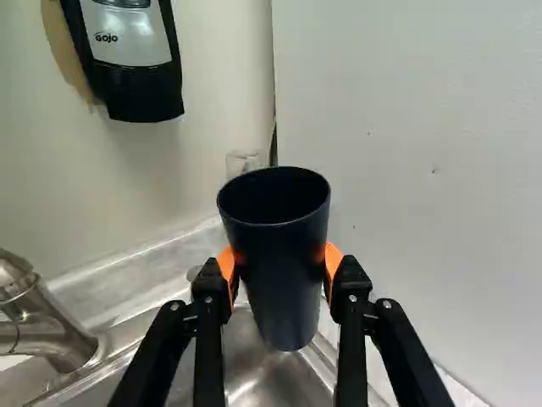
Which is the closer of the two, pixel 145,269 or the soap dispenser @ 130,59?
the soap dispenser @ 130,59
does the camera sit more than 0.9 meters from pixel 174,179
no
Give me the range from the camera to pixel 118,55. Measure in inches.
8.3 inches
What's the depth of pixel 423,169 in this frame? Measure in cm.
22.0 centimeters
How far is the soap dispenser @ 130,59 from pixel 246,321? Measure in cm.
42.3 centimeters
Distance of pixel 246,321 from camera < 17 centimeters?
no
